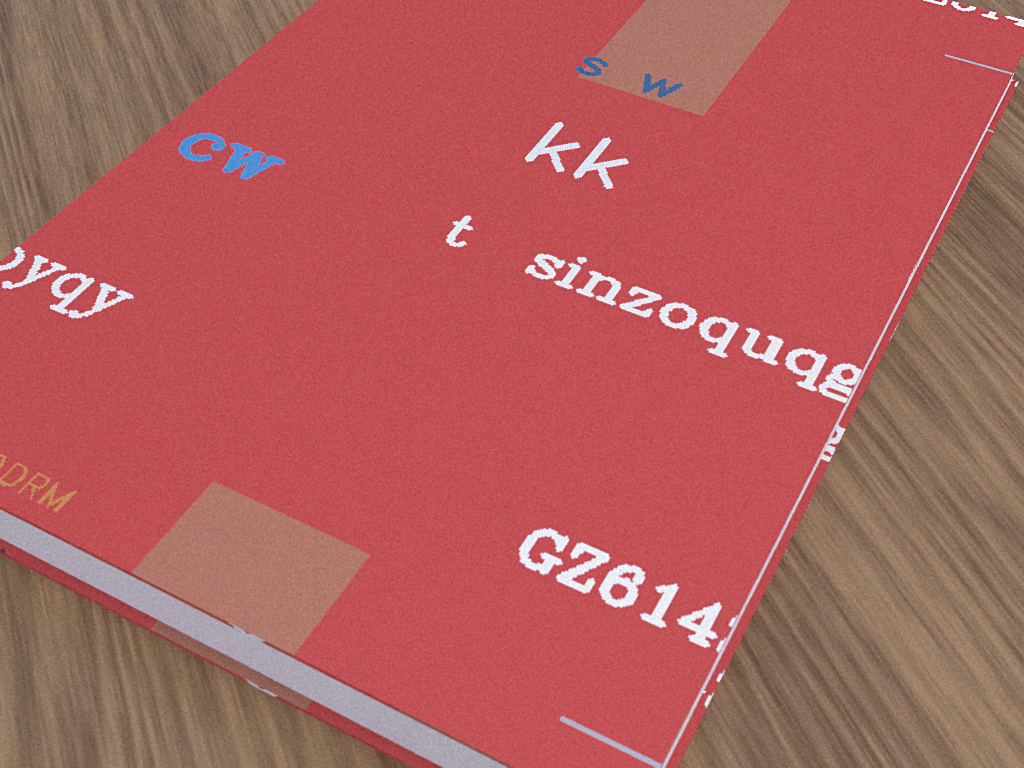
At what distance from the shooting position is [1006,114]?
1.028 feet

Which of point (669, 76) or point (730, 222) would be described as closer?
point (730, 222)

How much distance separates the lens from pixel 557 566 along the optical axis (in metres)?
0.204

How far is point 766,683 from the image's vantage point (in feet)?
0.687

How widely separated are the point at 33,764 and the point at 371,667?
0.177 ft

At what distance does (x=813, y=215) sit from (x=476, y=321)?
7.2 cm

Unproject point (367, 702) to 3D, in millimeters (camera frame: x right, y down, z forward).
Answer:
(-21, 47, 196)

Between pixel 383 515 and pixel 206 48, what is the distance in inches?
6.59

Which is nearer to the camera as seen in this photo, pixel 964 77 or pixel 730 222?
pixel 730 222

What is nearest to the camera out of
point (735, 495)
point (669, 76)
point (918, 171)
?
point (735, 495)

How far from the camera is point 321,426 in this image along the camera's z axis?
22.3 centimetres

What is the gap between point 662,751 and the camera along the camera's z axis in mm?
183

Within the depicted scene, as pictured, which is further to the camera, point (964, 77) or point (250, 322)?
point (964, 77)

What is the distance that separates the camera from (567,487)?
0.215 metres

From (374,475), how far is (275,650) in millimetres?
32

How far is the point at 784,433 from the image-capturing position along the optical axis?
0.223 meters

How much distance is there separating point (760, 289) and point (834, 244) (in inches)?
0.80

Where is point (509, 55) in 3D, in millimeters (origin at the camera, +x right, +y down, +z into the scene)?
(-1, -73, 299)

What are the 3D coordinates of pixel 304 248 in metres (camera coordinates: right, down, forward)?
(-0.039, -0.026, 0.254)

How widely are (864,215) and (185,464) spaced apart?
13.8 centimetres

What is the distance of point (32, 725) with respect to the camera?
20.3 cm

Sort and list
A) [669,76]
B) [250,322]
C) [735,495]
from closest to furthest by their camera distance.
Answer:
[735,495], [250,322], [669,76]

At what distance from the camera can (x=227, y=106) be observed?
28.5cm
